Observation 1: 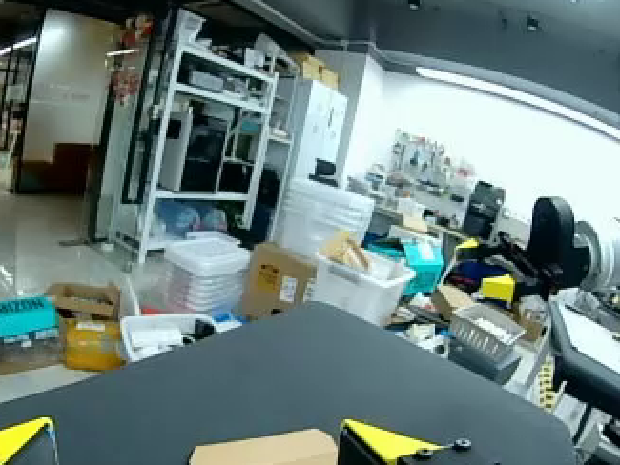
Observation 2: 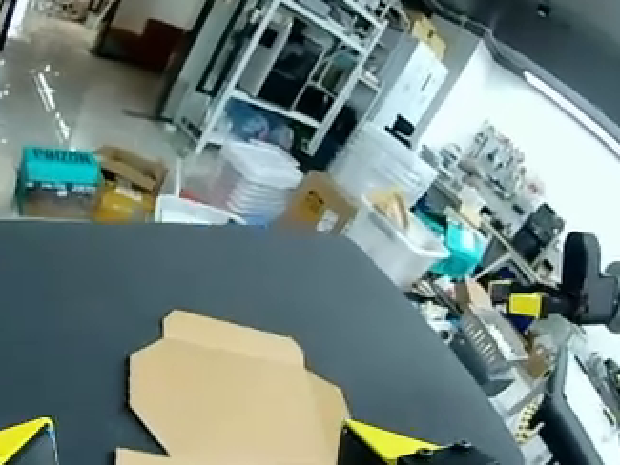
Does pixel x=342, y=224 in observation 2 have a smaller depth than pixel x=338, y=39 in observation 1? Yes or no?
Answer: yes
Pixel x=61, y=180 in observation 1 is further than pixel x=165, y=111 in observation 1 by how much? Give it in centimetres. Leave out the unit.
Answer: 170
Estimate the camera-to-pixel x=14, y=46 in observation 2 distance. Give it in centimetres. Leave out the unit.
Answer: 322
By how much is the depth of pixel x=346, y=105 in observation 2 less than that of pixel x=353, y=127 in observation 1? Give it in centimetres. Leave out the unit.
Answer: 89
